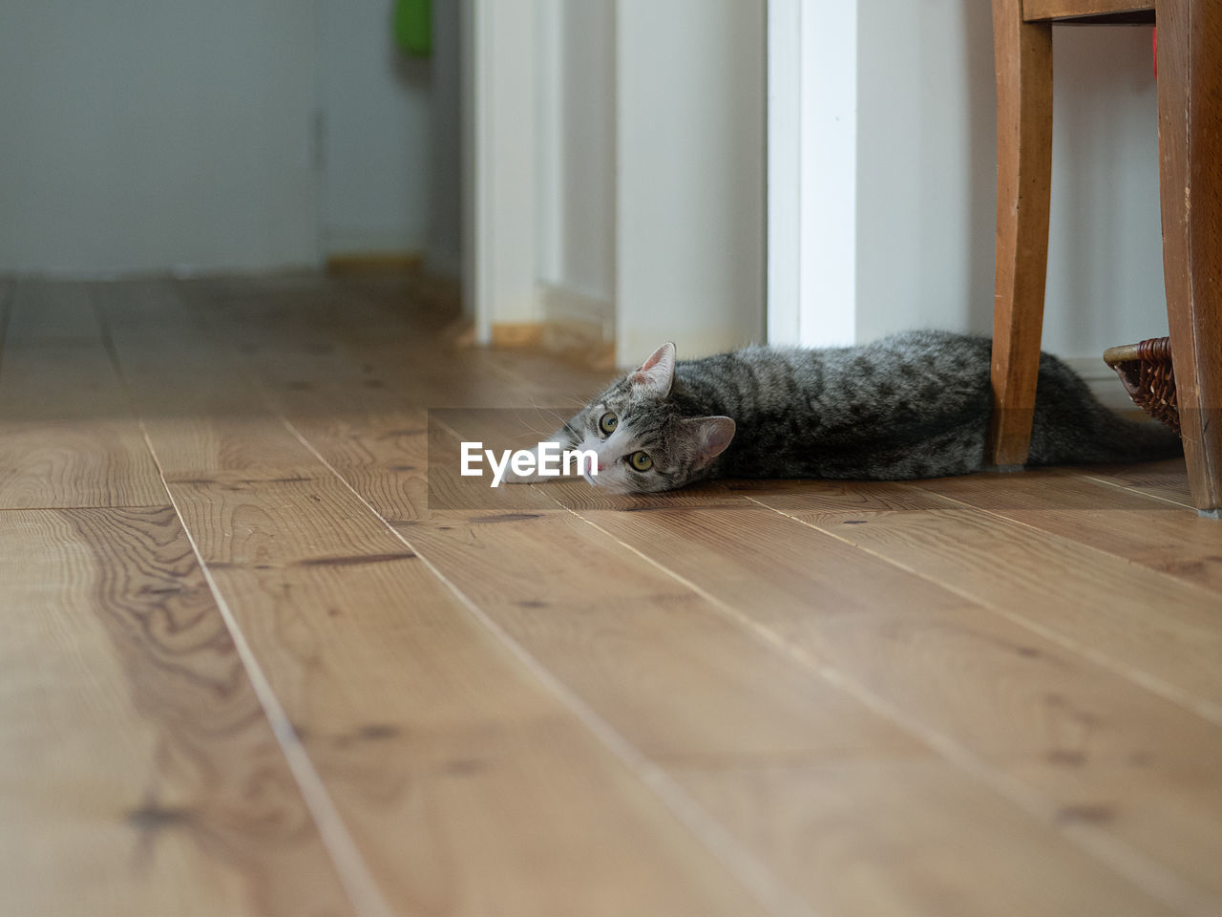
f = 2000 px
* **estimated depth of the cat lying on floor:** 1.76 m
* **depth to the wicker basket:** 1.72 m
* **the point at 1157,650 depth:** 1.31 m
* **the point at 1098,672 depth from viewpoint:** 1.28 m
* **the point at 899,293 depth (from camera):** 1.95 m
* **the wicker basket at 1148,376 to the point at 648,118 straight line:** 0.90 m
